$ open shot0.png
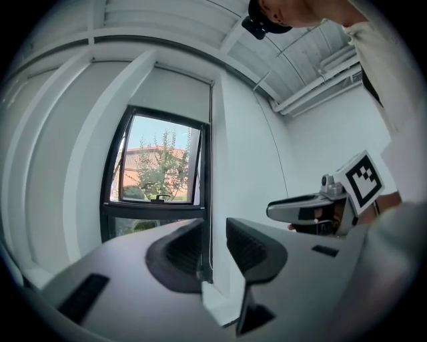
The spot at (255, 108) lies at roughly 104.2 centimeters from the camera.
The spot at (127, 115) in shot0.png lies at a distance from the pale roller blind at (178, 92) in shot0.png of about 52.0 centimeters.
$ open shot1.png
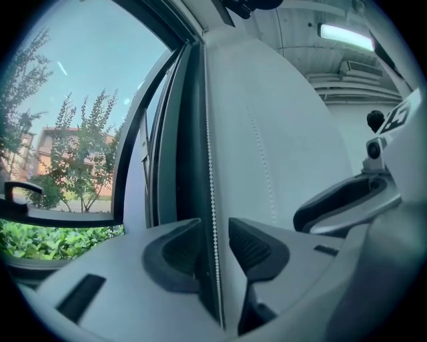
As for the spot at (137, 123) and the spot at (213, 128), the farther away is the spot at (137, 123).
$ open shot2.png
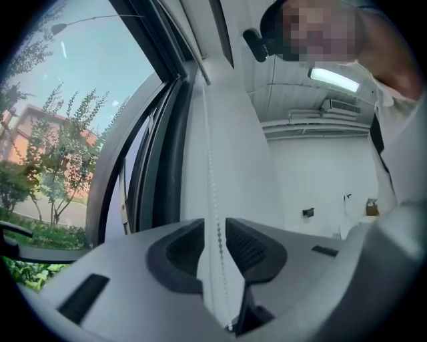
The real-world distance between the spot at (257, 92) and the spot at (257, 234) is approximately 186.4 centimeters.
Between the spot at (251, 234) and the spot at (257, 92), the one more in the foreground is the spot at (251, 234).
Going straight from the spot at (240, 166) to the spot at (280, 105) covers 198.5 centimeters.
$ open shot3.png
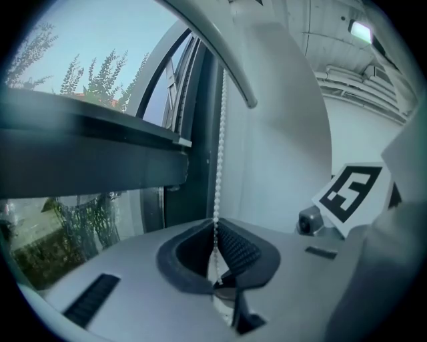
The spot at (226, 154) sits 21.4 centimeters from the camera.
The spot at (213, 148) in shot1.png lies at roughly 19.0 centimeters from the camera.
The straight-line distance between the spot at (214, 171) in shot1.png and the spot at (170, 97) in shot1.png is 16.7 centimeters.
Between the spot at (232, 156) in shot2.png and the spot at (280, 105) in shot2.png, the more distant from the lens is the spot at (280, 105) in shot2.png.
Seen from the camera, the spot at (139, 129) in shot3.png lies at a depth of 10.2 centimeters.
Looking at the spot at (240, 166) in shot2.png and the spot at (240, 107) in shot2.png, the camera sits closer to the spot at (240, 166) in shot2.png.
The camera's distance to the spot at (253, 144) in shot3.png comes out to 19.0 centimeters.
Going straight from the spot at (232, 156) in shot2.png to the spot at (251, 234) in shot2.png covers 19.5 centimeters.
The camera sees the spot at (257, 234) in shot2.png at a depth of 6.4 centimeters.
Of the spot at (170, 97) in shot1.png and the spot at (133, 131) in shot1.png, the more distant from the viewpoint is the spot at (133, 131) in shot1.png.
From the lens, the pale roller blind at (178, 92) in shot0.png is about 79.9 centimeters away.
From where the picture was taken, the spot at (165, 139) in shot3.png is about 14.1 centimeters away.
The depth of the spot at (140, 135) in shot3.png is 11.0 centimeters.
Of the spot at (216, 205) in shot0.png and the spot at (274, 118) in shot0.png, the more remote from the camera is the spot at (274, 118) in shot0.png.
